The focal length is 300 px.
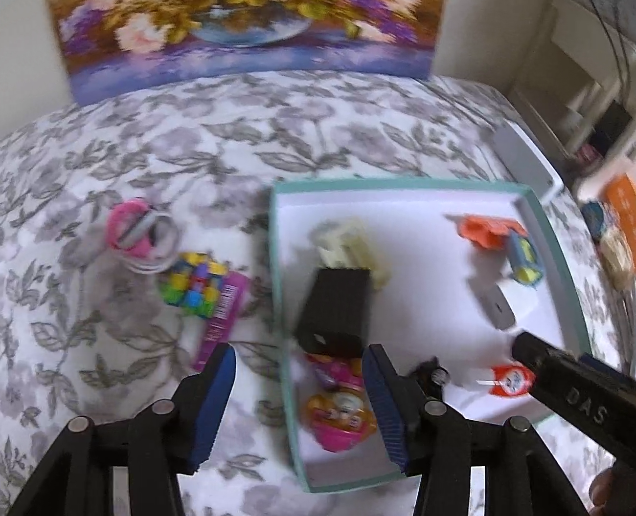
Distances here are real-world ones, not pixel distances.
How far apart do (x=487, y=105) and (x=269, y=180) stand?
409 millimetres

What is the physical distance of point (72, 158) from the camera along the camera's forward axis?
11.29 inches

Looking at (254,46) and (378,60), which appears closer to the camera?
(254,46)

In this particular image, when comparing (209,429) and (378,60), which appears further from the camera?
(378,60)

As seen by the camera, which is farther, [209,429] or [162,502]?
[209,429]

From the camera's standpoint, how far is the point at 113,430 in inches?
2.35

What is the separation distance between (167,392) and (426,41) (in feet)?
1.794

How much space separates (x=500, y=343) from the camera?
0.223m

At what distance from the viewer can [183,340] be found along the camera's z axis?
206 millimetres

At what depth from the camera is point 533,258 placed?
221 millimetres

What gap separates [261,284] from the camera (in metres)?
0.234

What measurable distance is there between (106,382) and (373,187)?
11.11 inches

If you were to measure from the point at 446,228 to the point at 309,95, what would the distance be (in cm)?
24.3

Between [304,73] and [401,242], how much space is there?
30.1 cm

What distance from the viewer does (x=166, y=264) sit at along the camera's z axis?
0.745 ft

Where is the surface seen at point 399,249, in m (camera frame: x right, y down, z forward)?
(0.071, -0.007, 0.256)

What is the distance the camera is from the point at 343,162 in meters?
0.300

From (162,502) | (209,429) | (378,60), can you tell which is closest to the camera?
(162,502)

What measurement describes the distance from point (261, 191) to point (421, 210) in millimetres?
154

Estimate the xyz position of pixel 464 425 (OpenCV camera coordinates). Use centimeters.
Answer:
(4.1, 4.5, 6.6)

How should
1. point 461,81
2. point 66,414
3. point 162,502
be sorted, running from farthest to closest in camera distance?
point 461,81, point 66,414, point 162,502

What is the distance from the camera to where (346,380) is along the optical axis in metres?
0.178

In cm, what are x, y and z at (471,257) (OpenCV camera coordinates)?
(14.7, -0.1, 26.0)
